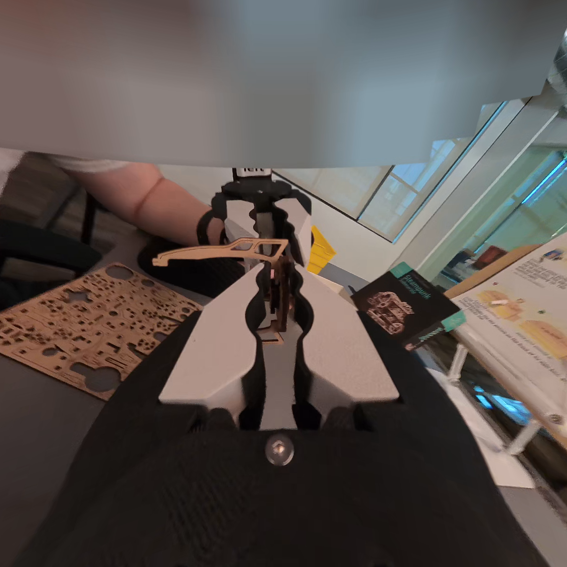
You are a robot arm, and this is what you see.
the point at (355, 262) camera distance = 352 centimeters
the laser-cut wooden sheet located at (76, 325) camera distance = 23 centimeters
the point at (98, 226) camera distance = 152 centimeters
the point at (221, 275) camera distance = 41 centimeters
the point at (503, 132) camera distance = 284 centimeters
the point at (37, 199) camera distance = 144 centimeters
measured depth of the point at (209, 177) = 266 centimeters
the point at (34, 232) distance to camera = 44 centimeters
